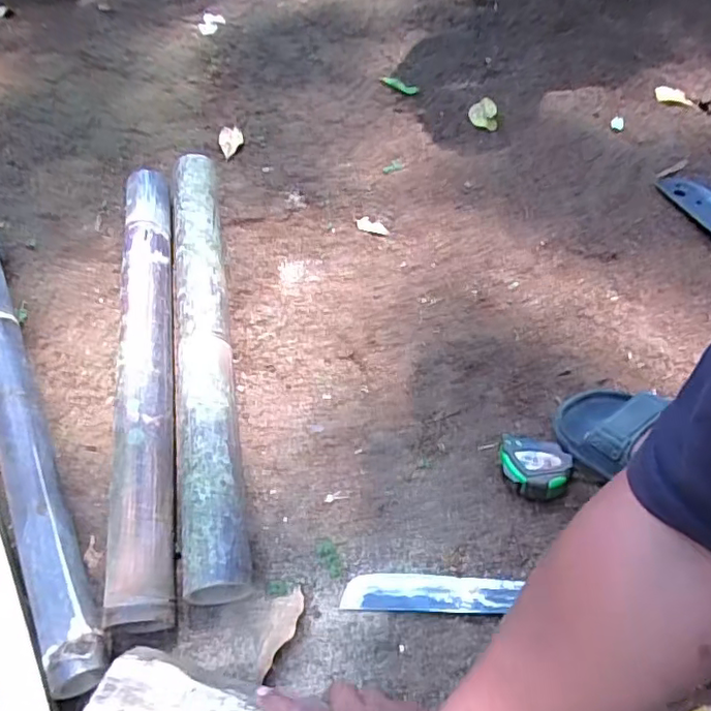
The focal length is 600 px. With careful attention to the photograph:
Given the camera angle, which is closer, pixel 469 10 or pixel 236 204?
pixel 236 204

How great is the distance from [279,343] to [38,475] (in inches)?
13.48

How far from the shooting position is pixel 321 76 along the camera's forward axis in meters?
1.232

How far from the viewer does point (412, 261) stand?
0.928m

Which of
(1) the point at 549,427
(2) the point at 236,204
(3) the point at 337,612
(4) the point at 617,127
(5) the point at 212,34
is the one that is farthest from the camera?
(5) the point at 212,34

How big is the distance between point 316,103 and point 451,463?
77.6 centimetres

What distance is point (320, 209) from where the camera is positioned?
1.013 meters

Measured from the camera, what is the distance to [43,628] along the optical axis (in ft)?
1.888

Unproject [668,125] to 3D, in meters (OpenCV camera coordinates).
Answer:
(0.575, -0.423, 1.117)

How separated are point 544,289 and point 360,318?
272mm

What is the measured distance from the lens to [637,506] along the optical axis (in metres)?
0.298

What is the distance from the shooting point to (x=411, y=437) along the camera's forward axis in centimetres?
74.9

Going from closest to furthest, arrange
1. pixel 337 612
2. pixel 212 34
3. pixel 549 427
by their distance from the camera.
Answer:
pixel 337 612 < pixel 549 427 < pixel 212 34

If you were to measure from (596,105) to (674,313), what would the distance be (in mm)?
521

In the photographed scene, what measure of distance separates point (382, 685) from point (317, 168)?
0.826 meters

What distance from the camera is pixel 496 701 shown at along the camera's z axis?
1.107 ft

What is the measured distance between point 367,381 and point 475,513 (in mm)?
228

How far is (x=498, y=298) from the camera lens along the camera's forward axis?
87.3 centimetres

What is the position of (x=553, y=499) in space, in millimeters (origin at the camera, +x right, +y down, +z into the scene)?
(225, 164, 678)

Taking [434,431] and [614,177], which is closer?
[434,431]

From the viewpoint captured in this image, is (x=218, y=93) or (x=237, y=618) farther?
(x=218, y=93)

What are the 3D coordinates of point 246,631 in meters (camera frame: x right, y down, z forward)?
(-0.115, 0.291, 0.617)

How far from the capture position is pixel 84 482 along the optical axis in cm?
73.2
